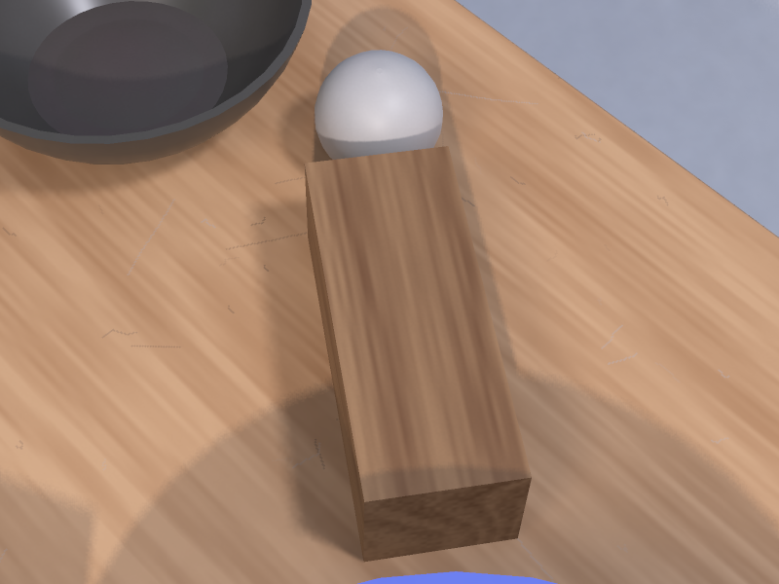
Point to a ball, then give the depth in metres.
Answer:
[377, 106], 0.419 metres

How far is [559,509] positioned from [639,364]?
5.4 cm

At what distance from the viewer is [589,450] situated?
0.40 metres

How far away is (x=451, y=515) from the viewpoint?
0.36 metres

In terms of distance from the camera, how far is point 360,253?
38.9 cm

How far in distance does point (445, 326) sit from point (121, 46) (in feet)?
0.56

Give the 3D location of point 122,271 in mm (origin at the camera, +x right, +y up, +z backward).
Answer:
(-81, 6, -429)

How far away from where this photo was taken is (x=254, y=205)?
0.44 meters

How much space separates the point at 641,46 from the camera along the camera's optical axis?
151.3 centimetres

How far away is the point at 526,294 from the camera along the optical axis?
427 millimetres

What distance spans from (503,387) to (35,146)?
155 millimetres

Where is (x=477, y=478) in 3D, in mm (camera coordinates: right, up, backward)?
(22, -46, -351)

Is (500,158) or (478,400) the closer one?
(478,400)

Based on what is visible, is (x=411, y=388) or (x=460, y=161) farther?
(x=460, y=161)

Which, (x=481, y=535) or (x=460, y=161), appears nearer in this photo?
(x=481, y=535)

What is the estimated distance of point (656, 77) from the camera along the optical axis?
4.884 ft

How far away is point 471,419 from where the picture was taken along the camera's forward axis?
1.183ft

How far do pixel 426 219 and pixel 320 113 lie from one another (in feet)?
0.19
